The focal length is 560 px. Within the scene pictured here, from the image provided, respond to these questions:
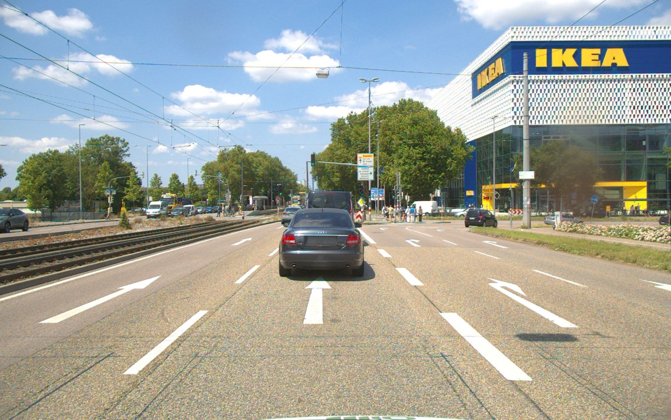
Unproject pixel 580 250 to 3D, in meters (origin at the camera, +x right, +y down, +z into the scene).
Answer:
(8.16, 1.43, 19.23)

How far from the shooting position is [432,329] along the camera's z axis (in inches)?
279

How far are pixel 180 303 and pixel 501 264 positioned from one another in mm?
9393

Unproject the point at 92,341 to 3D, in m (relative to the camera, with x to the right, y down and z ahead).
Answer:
(-2.80, 1.45, 6.37)

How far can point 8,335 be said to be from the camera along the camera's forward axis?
6.68 metres

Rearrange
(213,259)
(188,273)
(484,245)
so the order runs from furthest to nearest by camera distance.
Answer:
(484,245)
(213,259)
(188,273)

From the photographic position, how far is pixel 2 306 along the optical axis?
337 inches

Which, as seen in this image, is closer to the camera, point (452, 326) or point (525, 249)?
point (452, 326)

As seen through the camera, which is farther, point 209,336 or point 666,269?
point 666,269

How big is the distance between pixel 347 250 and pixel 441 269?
3290 mm

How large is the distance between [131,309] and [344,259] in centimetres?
441

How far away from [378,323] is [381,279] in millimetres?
4235

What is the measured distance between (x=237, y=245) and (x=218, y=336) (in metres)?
14.6

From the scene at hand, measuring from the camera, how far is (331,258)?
11.3 m

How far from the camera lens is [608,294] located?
10.2m

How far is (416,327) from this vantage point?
23.8ft

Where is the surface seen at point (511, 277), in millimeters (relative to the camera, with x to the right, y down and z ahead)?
(3700, 1472, 12271)

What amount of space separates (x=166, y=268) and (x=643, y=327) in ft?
34.0

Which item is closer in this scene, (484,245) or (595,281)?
(595,281)

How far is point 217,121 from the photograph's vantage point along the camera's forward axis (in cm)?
3907

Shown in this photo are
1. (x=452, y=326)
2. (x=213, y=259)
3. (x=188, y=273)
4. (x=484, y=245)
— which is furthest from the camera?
(x=484, y=245)

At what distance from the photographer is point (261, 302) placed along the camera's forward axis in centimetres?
891

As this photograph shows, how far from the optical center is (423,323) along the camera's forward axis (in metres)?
7.46
